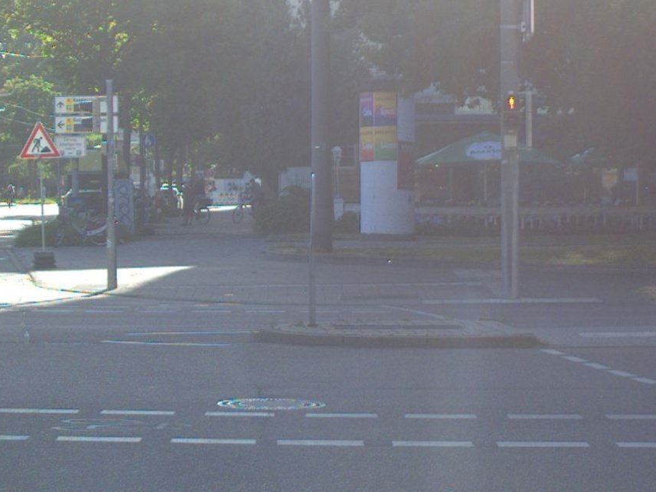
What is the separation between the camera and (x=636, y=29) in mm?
44808

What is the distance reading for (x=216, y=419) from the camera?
1798cm

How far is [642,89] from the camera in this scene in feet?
160

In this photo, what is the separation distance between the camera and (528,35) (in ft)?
133

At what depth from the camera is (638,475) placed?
1492 centimetres

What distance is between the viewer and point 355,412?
18582 millimetres

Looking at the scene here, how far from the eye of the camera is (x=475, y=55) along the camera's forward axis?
46505 mm

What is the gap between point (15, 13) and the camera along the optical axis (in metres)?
78.7

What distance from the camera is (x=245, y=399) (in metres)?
19.5
